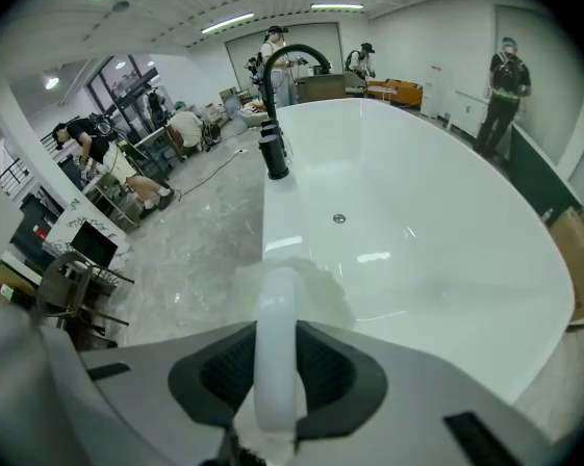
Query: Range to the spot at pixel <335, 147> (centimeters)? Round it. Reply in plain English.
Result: The spot at pixel <335, 147> appears at a camera distance of 108 centimeters.
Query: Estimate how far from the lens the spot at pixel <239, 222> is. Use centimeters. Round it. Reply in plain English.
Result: The camera is separated from the spot at pixel <239, 222> by 112 centimeters.
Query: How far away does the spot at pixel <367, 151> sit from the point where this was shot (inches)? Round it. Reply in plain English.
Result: From the viewpoint of this photo, the spot at pixel <367, 151> is 39 inches away.
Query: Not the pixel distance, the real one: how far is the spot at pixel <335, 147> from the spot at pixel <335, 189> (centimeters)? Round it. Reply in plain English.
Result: The segment joining the spot at pixel <335, 147> and the spot at pixel <335, 189> has a length of 37 centimeters.
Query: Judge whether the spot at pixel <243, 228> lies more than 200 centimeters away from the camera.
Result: no
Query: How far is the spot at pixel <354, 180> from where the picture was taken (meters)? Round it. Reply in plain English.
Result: Seen from the camera, the spot at pixel <354, 180> lies at a depth of 1.01 meters.
